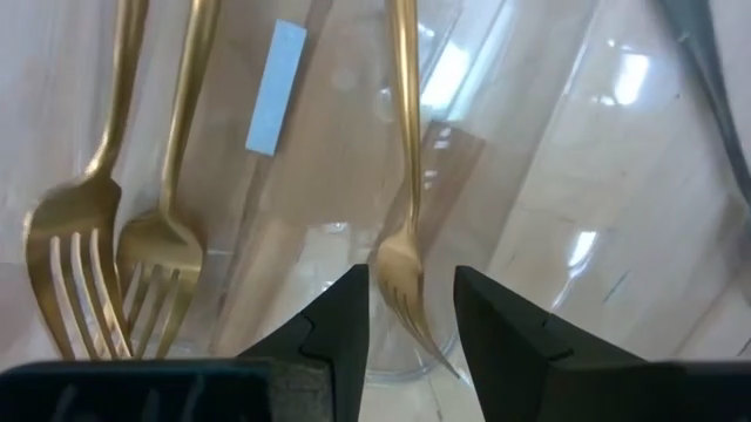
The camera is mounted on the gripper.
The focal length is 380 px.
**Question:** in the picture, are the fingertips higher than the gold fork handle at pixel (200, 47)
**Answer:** no

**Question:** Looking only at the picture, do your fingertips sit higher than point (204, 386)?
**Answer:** yes

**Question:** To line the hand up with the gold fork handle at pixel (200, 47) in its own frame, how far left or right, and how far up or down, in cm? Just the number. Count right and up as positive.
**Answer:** -6.4, 6.4

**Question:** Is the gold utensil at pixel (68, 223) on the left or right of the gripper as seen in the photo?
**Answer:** left

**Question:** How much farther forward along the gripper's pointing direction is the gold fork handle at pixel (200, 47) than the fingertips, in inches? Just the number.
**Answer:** 1.0

